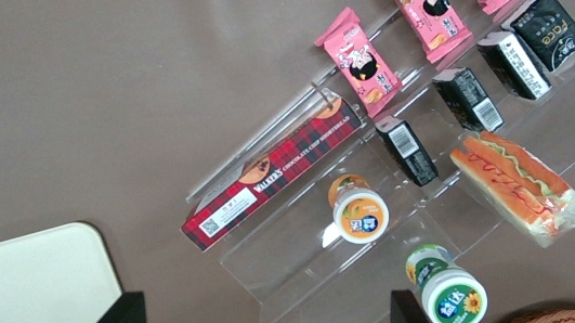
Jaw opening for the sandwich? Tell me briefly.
Probably around 0.056 m.
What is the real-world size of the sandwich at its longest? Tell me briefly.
0.121 m end to end.
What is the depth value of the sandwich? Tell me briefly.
It's roughly 0.355 m from the lens.
